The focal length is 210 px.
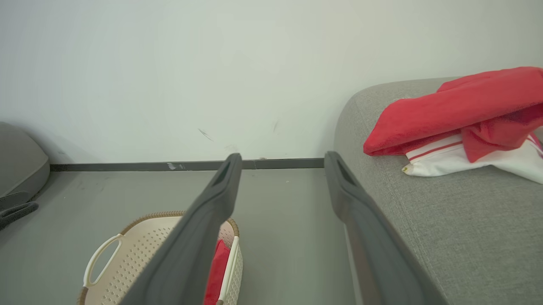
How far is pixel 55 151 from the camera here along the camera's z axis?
0.910 meters

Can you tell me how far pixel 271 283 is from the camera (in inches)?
19.22

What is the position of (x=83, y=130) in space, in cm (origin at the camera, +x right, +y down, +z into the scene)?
(-74.1, -7.6, 80.1)

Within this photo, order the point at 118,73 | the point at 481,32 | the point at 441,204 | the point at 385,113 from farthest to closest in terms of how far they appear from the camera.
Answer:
the point at 118,73
the point at 481,32
the point at 385,113
the point at 441,204

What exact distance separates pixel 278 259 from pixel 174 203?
1.363 feet

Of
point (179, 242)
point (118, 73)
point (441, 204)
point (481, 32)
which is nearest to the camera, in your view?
point (179, 242)

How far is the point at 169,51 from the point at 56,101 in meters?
0.539

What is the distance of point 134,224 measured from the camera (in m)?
0.490

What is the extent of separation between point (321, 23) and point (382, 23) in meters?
0.132

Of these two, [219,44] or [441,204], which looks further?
[219,44]

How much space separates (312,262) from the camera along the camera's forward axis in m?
0.515

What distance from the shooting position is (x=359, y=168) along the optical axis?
34.1 centimetres

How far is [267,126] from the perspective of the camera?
2.217ft

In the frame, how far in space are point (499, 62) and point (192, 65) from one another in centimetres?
76.2

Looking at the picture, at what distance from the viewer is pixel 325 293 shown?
0.458 metres

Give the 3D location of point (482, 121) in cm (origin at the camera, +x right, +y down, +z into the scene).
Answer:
(19.2, -2.6, 18.4)

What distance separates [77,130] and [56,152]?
0.249m

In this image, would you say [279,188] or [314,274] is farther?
[279,188]

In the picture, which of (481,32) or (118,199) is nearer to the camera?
(481,32)

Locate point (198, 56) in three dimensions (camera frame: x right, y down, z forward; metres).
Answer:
(-0.196, -0.251, 0.561)

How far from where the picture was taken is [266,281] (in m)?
0.493

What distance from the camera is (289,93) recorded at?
0.595 m

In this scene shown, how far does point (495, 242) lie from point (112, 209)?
96.9cm
